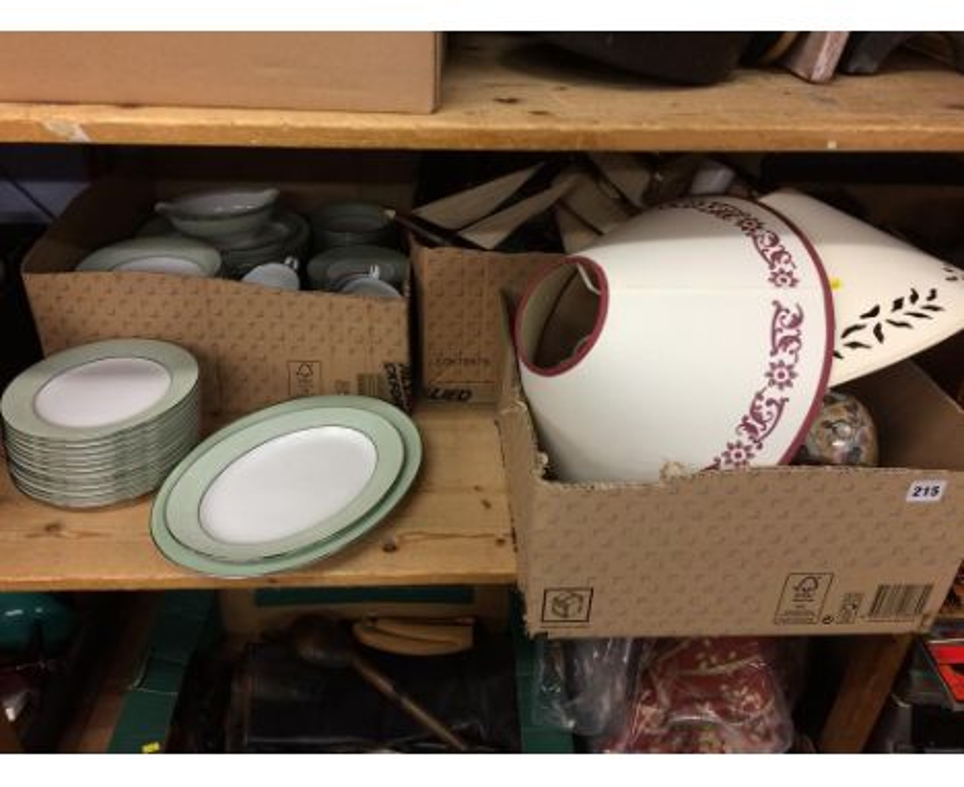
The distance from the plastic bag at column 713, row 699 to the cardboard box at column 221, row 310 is two feet.
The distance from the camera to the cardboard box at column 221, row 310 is four feet.
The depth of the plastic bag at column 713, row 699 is five feet.
